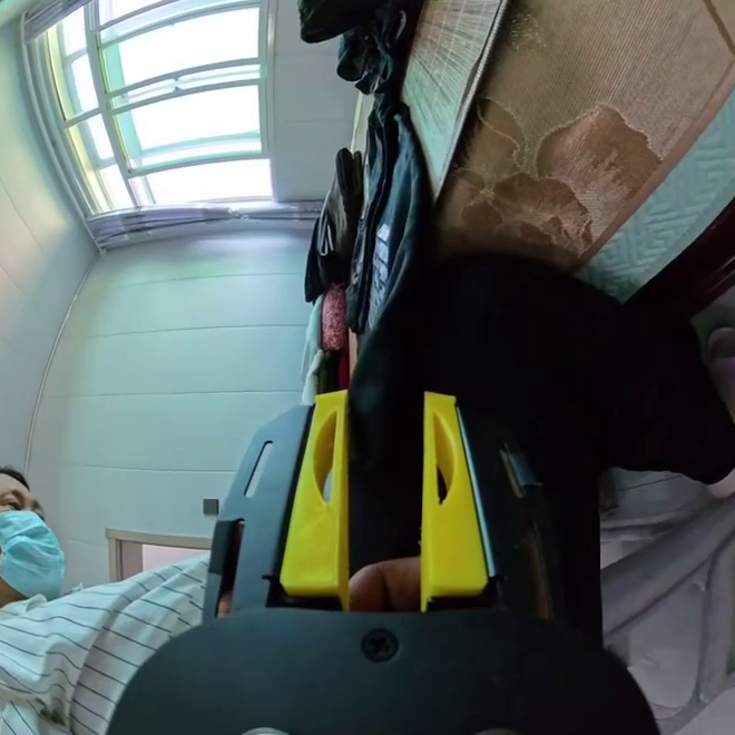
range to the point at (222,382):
211.4 cm
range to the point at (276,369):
220.8 cm
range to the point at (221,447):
192.2 cm
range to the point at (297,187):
249.8 cm
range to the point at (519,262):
25.7 cm
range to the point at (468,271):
26.1 cm
